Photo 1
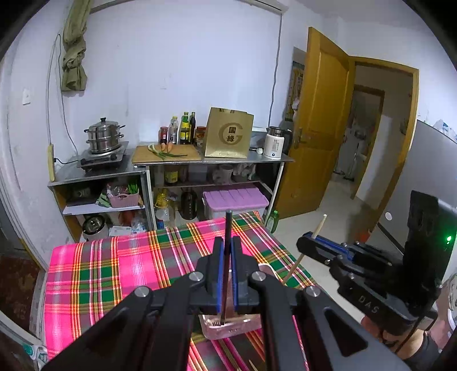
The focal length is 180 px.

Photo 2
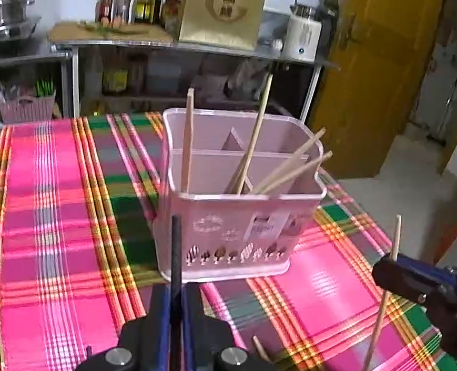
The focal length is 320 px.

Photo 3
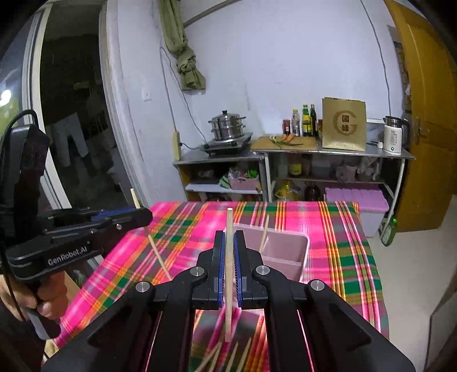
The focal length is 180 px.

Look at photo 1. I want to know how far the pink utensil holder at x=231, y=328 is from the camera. 26.4 centimetres.
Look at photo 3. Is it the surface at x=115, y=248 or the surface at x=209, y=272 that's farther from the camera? The surface at x=115, y=248.
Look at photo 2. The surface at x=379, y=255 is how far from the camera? 40.9 centimetres.
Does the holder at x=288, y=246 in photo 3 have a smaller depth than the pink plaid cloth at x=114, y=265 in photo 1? Yes.
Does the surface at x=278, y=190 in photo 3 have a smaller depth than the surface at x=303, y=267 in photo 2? No.
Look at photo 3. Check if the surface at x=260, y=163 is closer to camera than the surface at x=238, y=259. No.
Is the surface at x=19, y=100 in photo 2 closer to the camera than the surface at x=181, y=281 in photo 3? No.
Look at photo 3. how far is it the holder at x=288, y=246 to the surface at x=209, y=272 23.5 centimetres.
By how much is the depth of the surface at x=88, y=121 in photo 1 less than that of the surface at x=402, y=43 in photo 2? 53.6 centimetres.
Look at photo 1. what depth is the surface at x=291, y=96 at 145.6 centimetres.
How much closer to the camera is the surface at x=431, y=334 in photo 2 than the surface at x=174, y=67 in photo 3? 91.5 centimetres.
